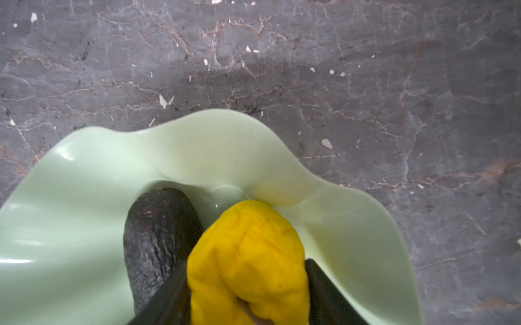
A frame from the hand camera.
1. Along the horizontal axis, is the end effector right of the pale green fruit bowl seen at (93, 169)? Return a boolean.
True
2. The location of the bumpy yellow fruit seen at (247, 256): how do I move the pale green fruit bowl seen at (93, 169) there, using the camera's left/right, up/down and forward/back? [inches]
Right 3.1 inches, down 1.2 inches, back 0.9 inches.
